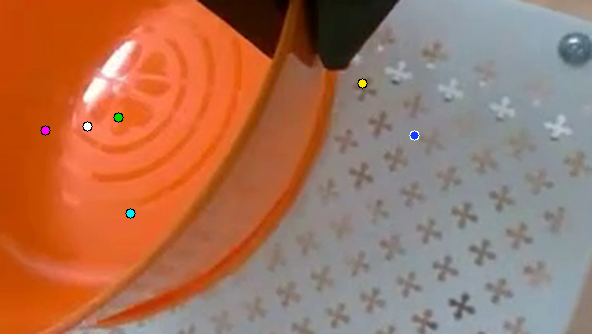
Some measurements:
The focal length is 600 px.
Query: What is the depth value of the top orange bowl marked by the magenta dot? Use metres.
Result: about 0.151m
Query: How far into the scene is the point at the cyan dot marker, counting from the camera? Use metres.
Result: about 0.136m
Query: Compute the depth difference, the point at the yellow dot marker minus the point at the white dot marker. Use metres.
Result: about 0.027m
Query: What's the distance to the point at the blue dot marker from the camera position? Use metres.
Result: about 0.169m
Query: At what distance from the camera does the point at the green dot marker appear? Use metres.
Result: about 0.145m
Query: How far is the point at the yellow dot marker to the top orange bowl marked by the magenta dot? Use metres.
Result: about 0.084m
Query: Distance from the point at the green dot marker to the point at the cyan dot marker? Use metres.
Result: about 0.024m
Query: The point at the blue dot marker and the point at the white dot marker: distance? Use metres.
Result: about 0.085m
